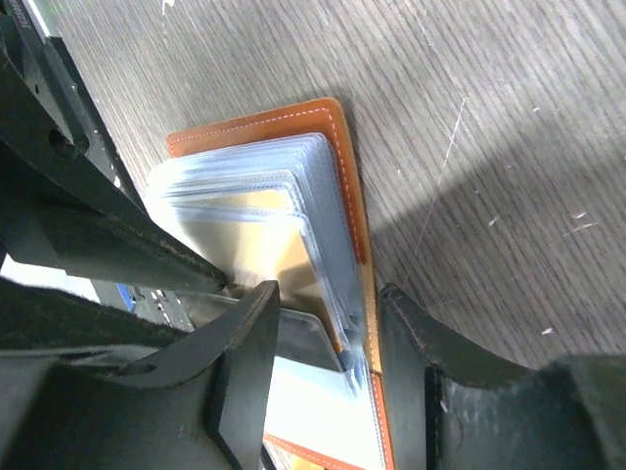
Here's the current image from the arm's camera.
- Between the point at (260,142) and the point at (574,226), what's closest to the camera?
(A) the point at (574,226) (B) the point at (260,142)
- (A)
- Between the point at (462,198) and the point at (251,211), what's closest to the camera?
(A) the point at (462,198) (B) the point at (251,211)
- (A)
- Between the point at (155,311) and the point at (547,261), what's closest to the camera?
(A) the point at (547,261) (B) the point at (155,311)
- (A)
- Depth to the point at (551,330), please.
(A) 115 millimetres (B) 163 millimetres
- (A)
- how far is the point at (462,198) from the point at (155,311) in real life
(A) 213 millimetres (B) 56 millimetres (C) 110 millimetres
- (A)
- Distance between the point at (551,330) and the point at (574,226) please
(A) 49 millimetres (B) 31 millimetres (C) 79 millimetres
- (B)
